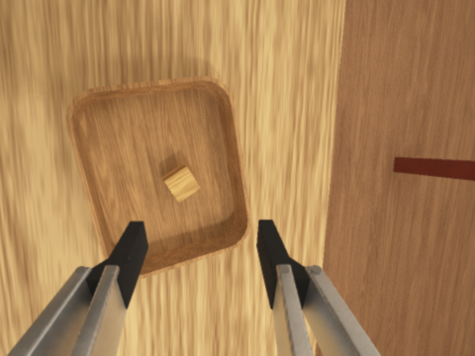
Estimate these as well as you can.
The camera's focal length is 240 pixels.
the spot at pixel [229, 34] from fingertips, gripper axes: 2.8 centimeters right; 12.9 centimeters up; 26.2 centimeters forward
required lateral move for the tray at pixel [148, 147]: Left
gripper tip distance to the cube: 14.7 centimeters
